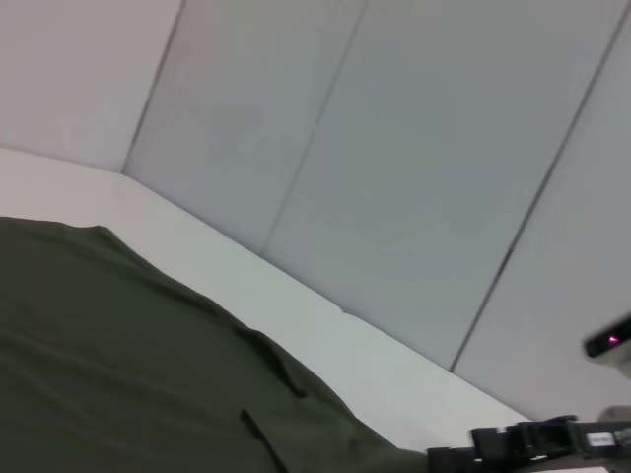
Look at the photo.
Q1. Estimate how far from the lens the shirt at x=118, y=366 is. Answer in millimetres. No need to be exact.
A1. 486 millimeters

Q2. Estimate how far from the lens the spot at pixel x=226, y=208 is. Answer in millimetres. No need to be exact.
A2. 1112 millimeters

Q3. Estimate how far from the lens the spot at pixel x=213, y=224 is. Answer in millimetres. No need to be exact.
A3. 1127 millimeters

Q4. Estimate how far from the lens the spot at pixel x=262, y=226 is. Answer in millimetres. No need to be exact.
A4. 1073 millimeters

